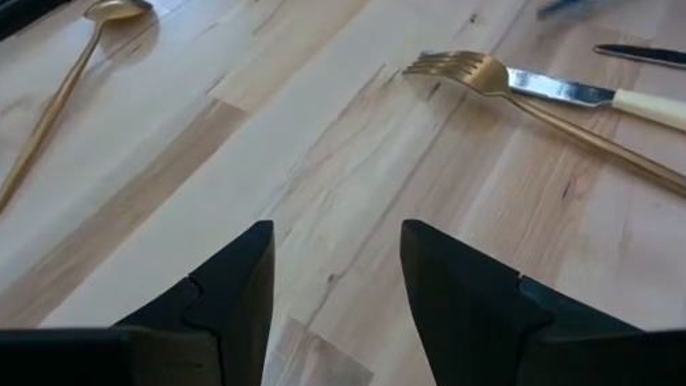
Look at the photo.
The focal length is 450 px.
- If the gripper drifted off the gold fork @ column 468, row 67 and ended up over the gold spoon @ column 111, row 8, which way did it drift, left or right?
- left
- Suppose the frame were flipped horizontally; would the gold fork @ column 468, row 67 then be leftward of the gold spoon @ column 111, row 8?
- yes
- A robot reported the gold spoon @ column 111, row 8 as the less distant object compared with the gold shaft @ column 667, row 177. Was that report accurate?
- no
- Seen from the wrist camera, if the arm fetches the gold shaft @ column 667, row 177 and brings it back to the gripper's starting point, is the trip back a move to the left?
- yes
